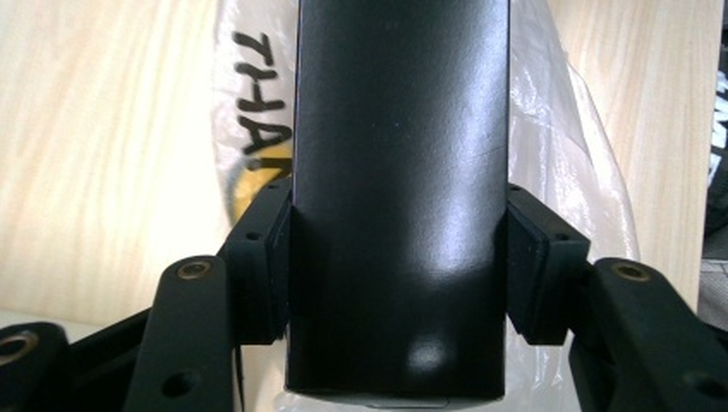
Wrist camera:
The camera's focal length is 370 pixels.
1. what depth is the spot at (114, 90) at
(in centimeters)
25.3
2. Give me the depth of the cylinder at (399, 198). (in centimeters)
9.0
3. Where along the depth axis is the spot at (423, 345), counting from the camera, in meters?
0.085
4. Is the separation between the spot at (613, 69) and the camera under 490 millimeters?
Yes
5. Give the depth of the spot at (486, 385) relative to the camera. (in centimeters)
8.4
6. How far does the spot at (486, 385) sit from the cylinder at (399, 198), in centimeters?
4.7
